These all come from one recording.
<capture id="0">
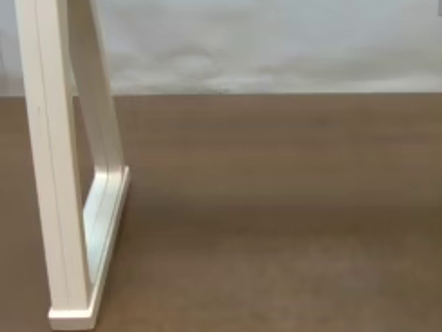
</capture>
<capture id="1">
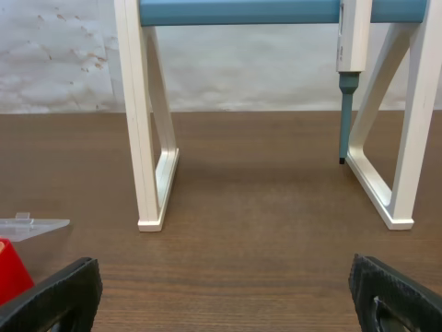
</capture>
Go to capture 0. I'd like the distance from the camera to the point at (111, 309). 36.1 centimetres.
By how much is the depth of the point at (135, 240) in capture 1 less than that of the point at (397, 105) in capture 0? 26.7 centimetres.
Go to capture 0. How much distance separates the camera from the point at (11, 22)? 61.1 centimetres.
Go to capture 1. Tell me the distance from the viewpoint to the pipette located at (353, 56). 25.5 centimetres.
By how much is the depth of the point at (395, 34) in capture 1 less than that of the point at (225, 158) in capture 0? 19.8 centimetres.
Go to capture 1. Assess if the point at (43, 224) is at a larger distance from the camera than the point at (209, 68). No.
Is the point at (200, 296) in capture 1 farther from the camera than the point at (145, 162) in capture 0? No.
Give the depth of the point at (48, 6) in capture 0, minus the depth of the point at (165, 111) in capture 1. -12.3 centimetres.
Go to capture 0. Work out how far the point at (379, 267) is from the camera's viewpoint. 39.2 centimetres.
